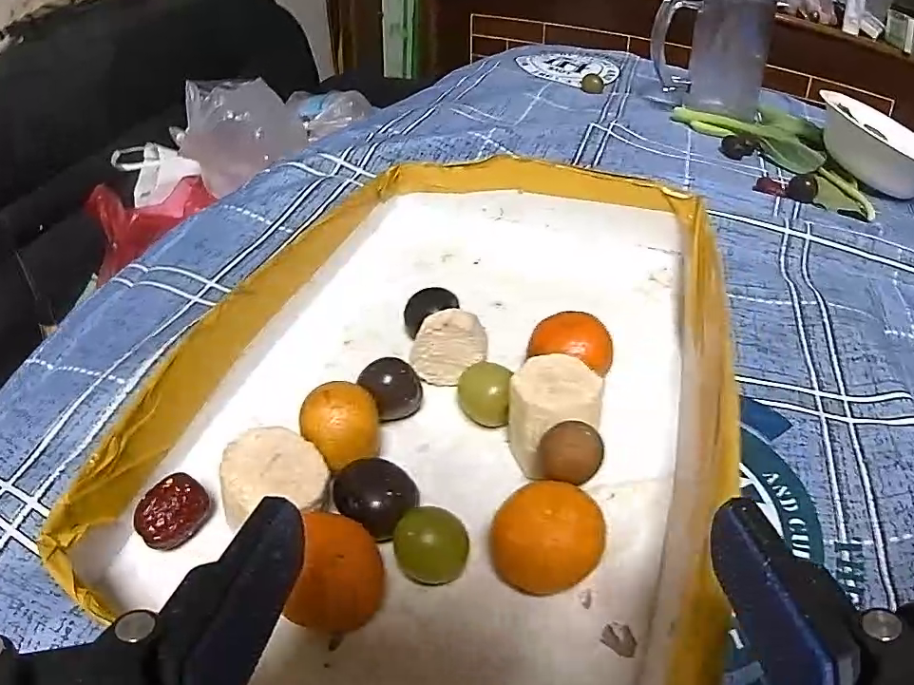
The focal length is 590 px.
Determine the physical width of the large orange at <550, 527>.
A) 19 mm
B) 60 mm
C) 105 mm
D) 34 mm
D) 34 mm
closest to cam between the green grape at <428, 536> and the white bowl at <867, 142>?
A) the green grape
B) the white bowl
A) the green grape
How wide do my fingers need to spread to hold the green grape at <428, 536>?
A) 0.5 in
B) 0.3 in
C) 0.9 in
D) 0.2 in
C) 0.9 in
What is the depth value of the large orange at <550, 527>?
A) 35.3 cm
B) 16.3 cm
B) 16.3 cm
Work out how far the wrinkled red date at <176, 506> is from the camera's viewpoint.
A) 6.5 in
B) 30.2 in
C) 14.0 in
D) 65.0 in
A) 6.5 in
